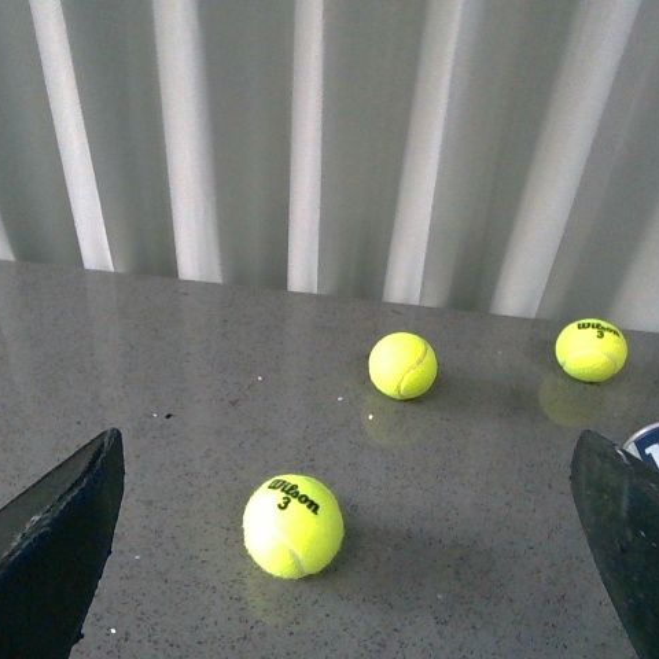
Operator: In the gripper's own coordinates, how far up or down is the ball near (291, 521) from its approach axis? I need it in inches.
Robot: It's 8 inches down in the gripper's frame.
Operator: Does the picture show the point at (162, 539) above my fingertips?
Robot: No.
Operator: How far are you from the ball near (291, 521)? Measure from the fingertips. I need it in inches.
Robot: Around 11 inches, I'd say.
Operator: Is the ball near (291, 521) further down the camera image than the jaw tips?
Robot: Yes.
